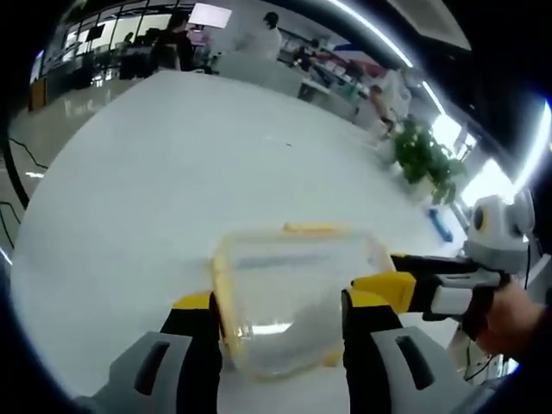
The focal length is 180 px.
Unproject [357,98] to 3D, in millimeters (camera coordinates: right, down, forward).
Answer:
(1834, -2604, 3566)

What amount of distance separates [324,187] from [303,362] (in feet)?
0.982

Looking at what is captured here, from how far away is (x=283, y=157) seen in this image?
1.185 ft

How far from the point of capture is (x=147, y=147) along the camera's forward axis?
0.754ft

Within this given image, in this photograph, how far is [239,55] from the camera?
2.128 ft

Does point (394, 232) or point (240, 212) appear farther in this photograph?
point (394, 232)

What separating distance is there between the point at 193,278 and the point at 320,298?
127mm

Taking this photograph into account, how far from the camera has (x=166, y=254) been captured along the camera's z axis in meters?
0.153

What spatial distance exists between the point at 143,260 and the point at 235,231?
11.0 cm

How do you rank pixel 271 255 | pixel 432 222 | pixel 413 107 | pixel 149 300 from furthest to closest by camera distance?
1. pixel 413 107
2. pixel 432 222
3. pixel 271 255
4. pixel 149 300

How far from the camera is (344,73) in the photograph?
11.738 ft

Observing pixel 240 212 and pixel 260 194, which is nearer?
pixel 240 212

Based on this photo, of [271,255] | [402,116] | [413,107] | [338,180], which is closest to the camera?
[271,255]

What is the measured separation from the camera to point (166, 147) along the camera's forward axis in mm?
247

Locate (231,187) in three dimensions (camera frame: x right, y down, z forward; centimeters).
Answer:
(-7.0, -2.7, 25.0)

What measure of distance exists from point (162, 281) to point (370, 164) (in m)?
0.687

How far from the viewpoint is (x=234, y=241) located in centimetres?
18.2

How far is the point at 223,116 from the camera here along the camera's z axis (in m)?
0.393

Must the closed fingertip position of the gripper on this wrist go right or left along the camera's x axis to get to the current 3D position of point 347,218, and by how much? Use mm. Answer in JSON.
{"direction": "right", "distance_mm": 121}

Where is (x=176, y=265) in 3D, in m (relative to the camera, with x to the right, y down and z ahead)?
(-0.103, 0.057, 0.151)

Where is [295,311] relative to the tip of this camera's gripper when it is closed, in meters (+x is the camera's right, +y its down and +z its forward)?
(0.016, 0.046, 0.025)

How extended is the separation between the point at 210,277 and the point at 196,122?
317 millimetres

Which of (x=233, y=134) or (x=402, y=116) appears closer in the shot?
(x=233, y=134)

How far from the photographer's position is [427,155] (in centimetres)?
49.7

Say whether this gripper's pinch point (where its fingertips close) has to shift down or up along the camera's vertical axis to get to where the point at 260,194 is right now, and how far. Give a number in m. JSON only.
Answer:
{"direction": "up", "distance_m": 0.069}

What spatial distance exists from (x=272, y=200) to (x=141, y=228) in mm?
182

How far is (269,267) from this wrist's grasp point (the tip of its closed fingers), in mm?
49
